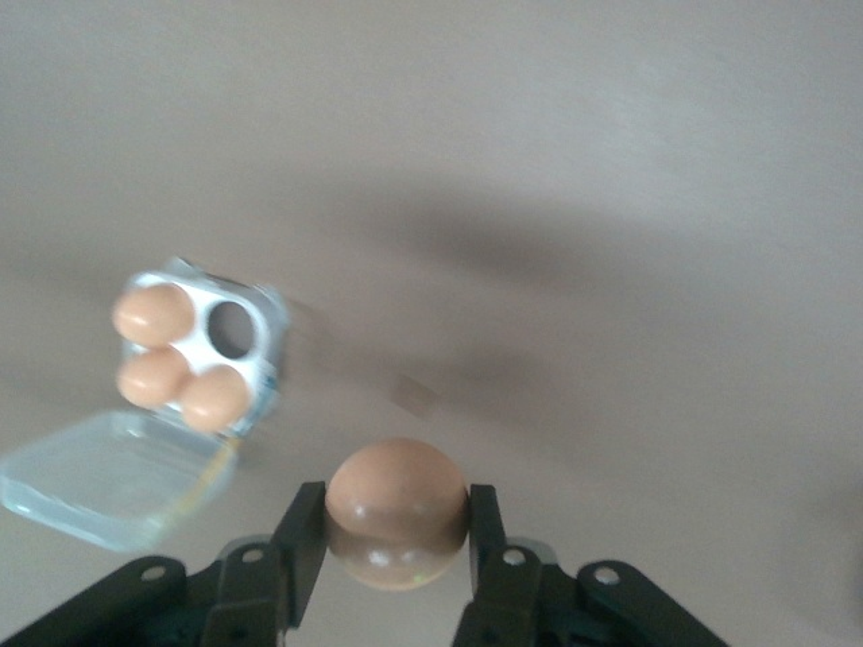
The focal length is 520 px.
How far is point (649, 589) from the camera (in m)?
0.104
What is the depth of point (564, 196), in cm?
29.9
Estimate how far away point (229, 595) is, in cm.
10.3
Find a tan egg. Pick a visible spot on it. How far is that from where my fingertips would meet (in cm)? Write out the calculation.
Where the fingertips would meet: pixel (400, 515), depth ≈ 16.4 cm
Tan egg: pixel (154, 316), depth ≈ 32.3 cm
Ahead = object depth − fingertip depth = 32.3 − 16.4 = 15.9 cm
Right of the fingertips ≈ -16.4 cm
Down from the fingertips ≈ -6.6 cm
Distance = √(ahead² + right² + down²) = √(15.9² + (-16.4)² + (-6.6)²) = 23.8 cm
